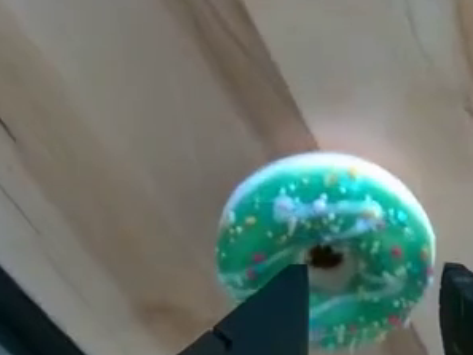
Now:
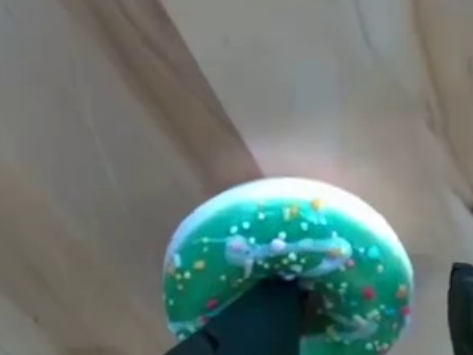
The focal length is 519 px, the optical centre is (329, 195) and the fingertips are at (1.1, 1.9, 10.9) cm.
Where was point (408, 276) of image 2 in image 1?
[431, 240]
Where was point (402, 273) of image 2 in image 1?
[425, 237]
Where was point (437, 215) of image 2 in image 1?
[472, 192]
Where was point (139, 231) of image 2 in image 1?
[203, 192]
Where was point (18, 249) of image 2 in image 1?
[105, 211]
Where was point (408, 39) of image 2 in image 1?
[452, 36]
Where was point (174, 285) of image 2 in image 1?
[227, 239]
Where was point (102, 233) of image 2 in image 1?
[174, 194]
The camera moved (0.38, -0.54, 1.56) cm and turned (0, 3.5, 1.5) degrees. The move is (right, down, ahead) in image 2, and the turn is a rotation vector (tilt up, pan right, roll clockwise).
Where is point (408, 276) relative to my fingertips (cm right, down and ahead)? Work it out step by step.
Match in image 1: (431, 240)
Lens distortion: small
Without the rotation = (431, 240) rotated by (0, -3.5, -1.5) degrees = (400, 237)
Parallax in y = 237 - 276 = -39 px
Pixels from centre = 237 - 195 = 42 px
Depth = (focal length * move down - pixels from centre * move ahead) / parallax = (519 * (-0.54) - 42 * 1.56) / (-39) = (-280.26 - 65.52) / (-39) = -345.78 / (-39) = 8.9 cm
Right of the camera = (x - centre x) * depth / focal length = (408 - 329) * 8.9 / 519 = 1.4 cm
Down from the camera = (y - centre y) * depth / focal length = (276 - 195) * 8.9 / 519 = 1.4 cm
From the fingertips = (right, down, depth) - fingertips = (1.4, 1.4, 8.9) - (1.1, 1.9, 10.9) = (0.3, -0.5, -2.0) cm
Would closing now pinch that exact spot? maybe
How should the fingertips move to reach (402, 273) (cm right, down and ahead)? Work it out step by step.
Match in image 1: (425, 237)
Lens distortion: small
Without the rotation = (425, 237) rotated by (0, -3.5, -1.5) degrees = (394, 235)
Parallax in y = 235 - 273 = -38 px
Pixels from centre = 235 - 195 = 40 px
Depth = (focal length * move down - pixels from centre * move ahead) / parallax = (519 * (-0.54) - 40 * 1.56) / (-38) = (-280.26 - 62.4) / (-38) = -342.66 / (-38) = 9.0 cm
Right of the camera = (x - centre x) * depth / focal length = (402 - 329) * 9.0 / 519 = 1.3 cm
Down from the camera = (y - centre y) * depth / focal length = (273 - 195) * 9.0 / 519 = 1.4 cm
From the fingertips = (right, down, depth) - fingertips = (1.3, 1.4, 9.0) - (1.1, 1.9, 10.9) = (0.2, -0.5, -1.9) cm
Would closing now pinch that exact spot? maybe
